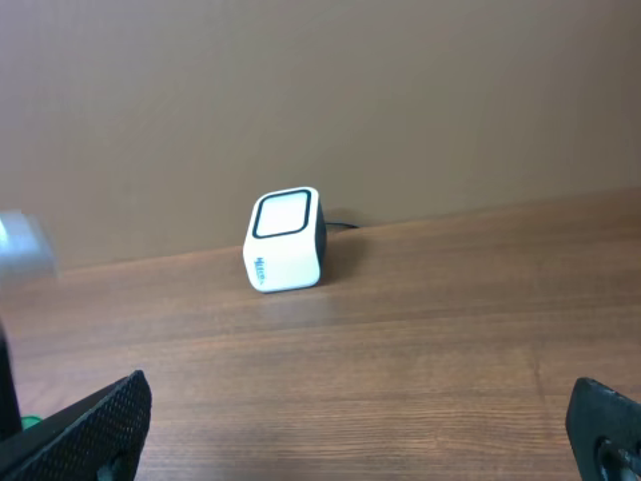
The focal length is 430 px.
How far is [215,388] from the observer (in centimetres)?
40.1

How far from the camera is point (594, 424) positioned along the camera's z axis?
80 millimetres

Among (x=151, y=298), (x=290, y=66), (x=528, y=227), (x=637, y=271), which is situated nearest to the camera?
(x=637, y=271)

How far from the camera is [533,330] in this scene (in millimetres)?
355

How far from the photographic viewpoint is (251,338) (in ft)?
1.496

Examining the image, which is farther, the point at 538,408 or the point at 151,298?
the point at 151,298

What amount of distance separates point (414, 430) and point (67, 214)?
669 millimetres

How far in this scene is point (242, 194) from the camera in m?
0.658

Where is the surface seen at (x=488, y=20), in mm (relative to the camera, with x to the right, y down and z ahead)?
(195, -256, 484)

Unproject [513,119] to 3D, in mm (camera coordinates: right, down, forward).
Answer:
(246, -154, 528)

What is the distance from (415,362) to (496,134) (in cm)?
33.5

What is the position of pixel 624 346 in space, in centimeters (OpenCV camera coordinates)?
(23.4, 8.2, 31.2)

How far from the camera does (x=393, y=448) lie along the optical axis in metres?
0.292

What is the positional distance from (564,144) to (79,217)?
736 mm

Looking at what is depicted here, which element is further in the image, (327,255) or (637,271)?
(327,255)

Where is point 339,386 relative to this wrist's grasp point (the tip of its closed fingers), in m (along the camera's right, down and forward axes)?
(0.008, 0.087, 0.265)

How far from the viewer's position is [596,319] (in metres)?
0.346

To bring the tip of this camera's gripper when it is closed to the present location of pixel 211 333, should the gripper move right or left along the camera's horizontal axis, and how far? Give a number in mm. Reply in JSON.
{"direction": "left", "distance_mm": 125}

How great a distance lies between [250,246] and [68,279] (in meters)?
0.402

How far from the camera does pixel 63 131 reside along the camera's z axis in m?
0.667

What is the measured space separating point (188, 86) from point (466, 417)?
527mm

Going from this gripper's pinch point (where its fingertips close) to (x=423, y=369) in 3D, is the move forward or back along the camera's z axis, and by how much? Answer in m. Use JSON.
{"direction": "forward", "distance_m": 0.256}

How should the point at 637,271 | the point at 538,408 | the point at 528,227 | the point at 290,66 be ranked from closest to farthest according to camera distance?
the point at 538,408 < the point at 637,271 < the point at 528,227 < the point at 290,66

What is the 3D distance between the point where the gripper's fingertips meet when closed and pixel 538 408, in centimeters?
25.4

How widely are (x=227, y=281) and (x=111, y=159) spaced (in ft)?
0.884

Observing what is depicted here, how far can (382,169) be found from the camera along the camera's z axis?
0.595 meters

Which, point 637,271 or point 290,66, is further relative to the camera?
point 290,66
